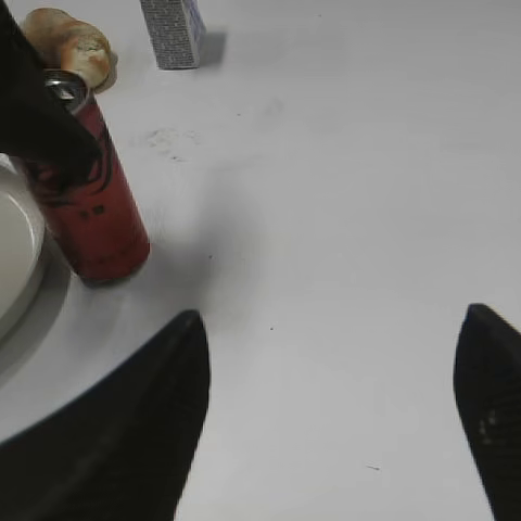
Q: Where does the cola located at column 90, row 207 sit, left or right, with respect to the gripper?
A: left
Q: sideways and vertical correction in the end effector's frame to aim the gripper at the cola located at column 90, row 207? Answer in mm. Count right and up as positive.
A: [-149, -47]
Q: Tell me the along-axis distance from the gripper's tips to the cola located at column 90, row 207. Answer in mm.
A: 218
